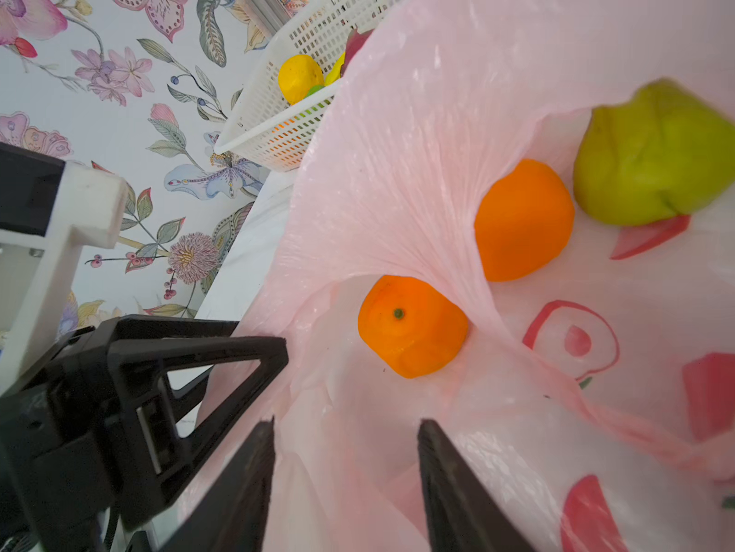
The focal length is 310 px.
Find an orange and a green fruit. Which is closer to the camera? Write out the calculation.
Orange: pixel (410, 323), depth ≈ 20.9 cm
Green fruit: pixel (664, 154), depth ≈ 15.2 cm
Comparison: 15.2 < 20.9
Closer to the camera: green fruit
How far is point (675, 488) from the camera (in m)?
0.134
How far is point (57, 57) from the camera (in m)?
0.424
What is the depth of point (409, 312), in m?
0.210
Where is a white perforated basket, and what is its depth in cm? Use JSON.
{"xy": [269, 129], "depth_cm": 38.7}
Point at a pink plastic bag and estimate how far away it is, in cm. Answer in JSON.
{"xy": [615, 464], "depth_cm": 14.7}
